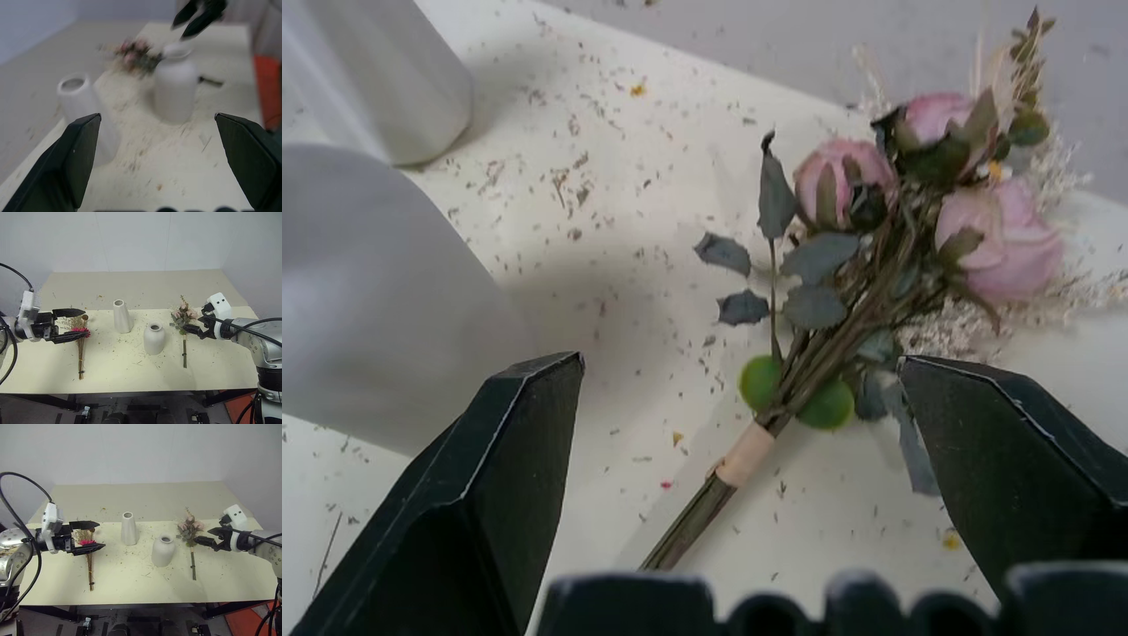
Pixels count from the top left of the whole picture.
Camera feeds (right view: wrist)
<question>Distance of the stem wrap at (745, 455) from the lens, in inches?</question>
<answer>The stem wrap at (745, 455) sits about 8.2in away.</answer>
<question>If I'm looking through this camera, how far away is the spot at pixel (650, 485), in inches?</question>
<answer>Somewhere near 8.6in.</answer>
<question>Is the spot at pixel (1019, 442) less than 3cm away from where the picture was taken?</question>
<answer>no</answer>
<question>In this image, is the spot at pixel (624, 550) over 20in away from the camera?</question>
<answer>no</answer>
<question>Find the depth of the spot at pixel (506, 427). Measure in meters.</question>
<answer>The depth is 0.068m.</answer>
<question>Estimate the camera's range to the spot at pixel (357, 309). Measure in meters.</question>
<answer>Around 0.133m.</answer>
